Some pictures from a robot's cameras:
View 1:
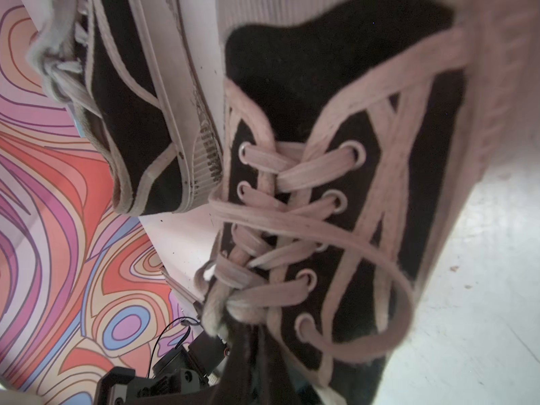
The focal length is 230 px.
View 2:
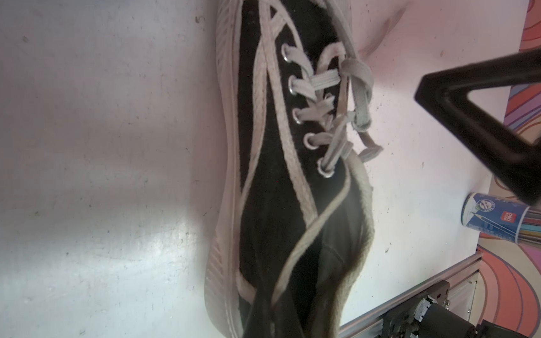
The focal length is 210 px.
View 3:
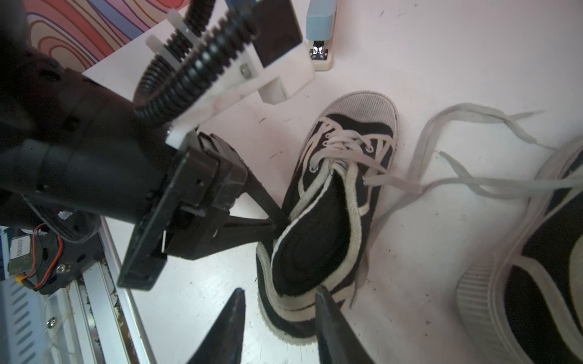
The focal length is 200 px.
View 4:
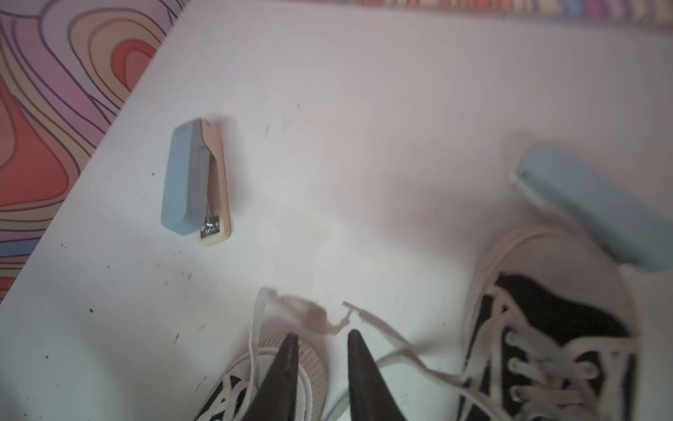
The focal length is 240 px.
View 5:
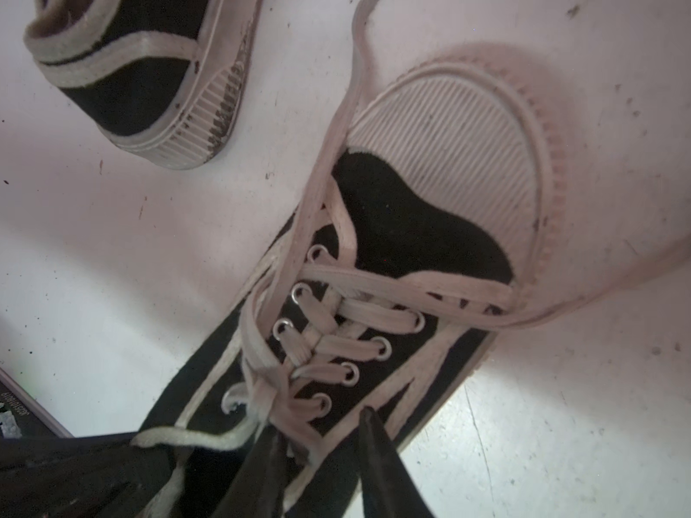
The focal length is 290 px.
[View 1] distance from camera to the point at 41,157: 18.2 inches.
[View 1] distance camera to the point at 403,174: 2.8 inches.
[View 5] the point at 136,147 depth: 5.9 inches.
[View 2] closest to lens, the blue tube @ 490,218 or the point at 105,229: The point at 105,229.
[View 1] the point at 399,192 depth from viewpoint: 2.9 inches.
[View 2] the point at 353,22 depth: 7.4 inches.
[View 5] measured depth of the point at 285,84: 6.3 inches.
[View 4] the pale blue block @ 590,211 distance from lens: 6.7 inches.
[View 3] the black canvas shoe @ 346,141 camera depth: 7.6 inches.
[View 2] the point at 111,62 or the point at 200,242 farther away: The point at 200,242.
